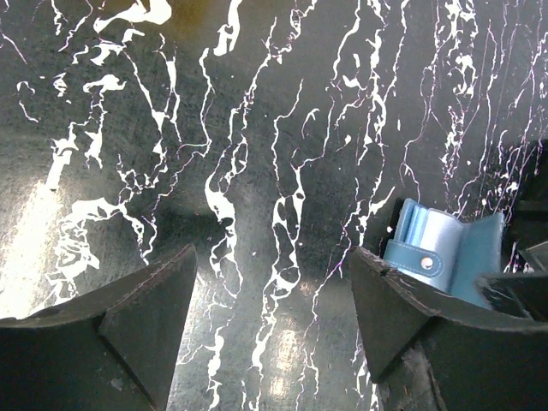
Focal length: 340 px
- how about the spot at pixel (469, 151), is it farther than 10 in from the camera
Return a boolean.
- true
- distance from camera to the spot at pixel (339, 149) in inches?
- about 10.9 in
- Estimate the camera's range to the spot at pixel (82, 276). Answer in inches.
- about 7.9 in
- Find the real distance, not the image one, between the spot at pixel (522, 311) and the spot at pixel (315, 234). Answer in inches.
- about 5.8 in
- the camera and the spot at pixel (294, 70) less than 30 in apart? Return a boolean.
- true
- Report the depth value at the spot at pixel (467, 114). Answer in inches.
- about 13.5 in
